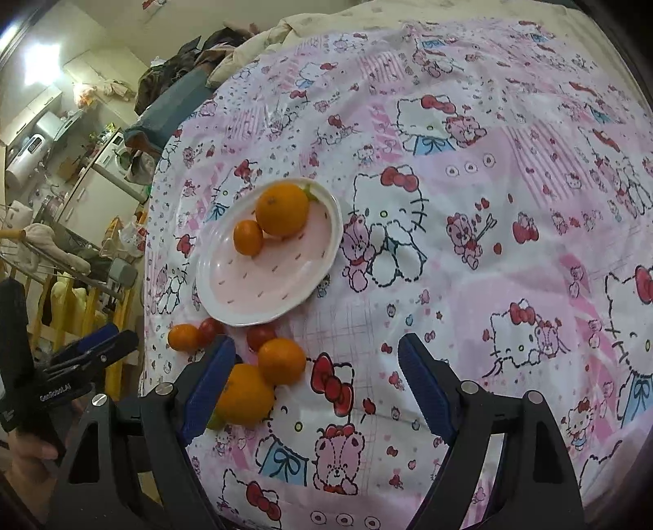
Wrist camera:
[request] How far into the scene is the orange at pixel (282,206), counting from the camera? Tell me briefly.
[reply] It's 26.3 cm away.
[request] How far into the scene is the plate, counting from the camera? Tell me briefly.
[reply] It's 29.4 cm away.
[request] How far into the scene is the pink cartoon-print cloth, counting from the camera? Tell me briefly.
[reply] It's 20.1 cm away.
